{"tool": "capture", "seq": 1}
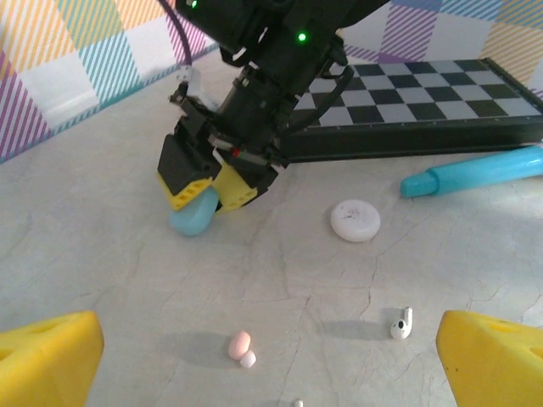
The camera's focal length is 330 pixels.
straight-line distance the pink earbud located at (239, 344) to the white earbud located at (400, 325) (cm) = 13.3
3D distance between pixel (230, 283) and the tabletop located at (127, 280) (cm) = 9.7
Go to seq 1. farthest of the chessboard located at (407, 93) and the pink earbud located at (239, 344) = chessboard
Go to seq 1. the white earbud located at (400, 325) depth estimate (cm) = 27.3
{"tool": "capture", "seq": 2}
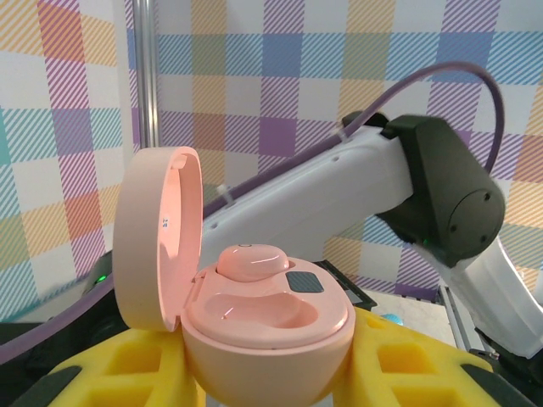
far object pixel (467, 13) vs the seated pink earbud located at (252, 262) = pixel (467, 13)
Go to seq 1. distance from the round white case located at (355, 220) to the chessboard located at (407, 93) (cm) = 23.4
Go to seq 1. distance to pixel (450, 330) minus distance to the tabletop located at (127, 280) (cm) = -22.4
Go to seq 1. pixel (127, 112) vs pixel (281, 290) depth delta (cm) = 21.3
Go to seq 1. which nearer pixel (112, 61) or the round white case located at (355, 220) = round white case located at (355, 220)
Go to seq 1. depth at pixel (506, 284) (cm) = 29.9
